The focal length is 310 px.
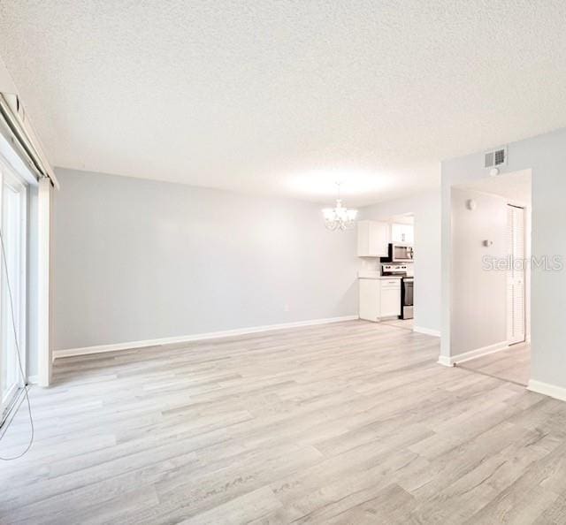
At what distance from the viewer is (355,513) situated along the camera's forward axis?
148cm

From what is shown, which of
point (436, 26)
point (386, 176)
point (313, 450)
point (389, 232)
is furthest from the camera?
point (389, 232)

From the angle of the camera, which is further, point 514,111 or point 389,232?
point 389,232

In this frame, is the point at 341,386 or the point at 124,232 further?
the point at 124,232

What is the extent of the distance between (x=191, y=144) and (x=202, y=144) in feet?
0.40

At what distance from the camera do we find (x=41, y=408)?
2578 millimetres

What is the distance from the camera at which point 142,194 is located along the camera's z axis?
448 centimetres

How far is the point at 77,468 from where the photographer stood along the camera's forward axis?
1825 mm

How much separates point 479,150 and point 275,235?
3.33 meters

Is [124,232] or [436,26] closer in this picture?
[436,26]

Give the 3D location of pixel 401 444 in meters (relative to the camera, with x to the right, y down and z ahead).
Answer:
(0.79, 1.22, 2.04)

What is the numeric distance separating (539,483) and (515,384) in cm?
164

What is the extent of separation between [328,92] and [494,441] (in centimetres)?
268

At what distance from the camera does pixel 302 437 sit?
2.14m

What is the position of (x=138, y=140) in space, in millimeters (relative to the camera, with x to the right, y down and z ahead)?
(-1458, -1235, 3080)

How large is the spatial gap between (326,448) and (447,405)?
1263 mm

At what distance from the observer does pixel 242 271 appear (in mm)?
5289

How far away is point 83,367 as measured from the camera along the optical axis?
11.7 ft

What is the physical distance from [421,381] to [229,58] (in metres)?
3.26

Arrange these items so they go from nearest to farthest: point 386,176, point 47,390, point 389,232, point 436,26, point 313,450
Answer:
point 436,26 < point 313,450 < point 47,390 < point 386,176 < point 389,232

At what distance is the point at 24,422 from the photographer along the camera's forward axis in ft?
7.76

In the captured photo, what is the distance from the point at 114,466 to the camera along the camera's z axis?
1847 mm

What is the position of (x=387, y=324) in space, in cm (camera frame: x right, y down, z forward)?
(207, 123, 602)
